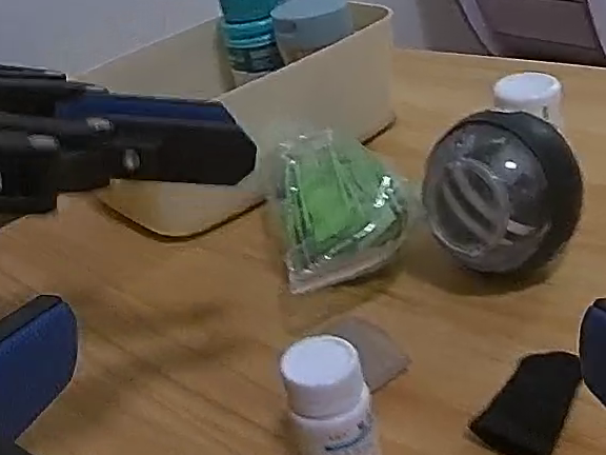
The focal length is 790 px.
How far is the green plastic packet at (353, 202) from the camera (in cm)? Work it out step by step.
Actual size: about 6.0 cm
Edges: (274, 220), (403, 192)
Size in the image = sqrt((403 - 274)^2 + (220 - 192)^2) = 132 px
Distance = focal length * actual size / size in the image = 790 * 6.0 / 132 = 35.9 cm
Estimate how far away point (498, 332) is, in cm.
29.9
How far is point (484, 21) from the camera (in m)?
1.339
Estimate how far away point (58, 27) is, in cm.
100.4
